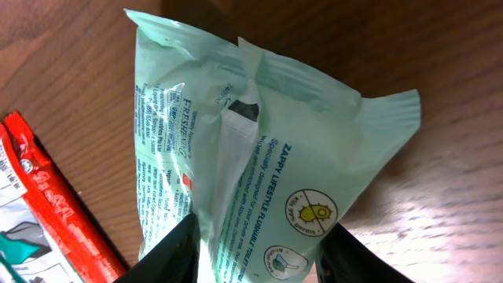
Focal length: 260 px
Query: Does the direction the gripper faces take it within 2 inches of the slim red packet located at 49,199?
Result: No.
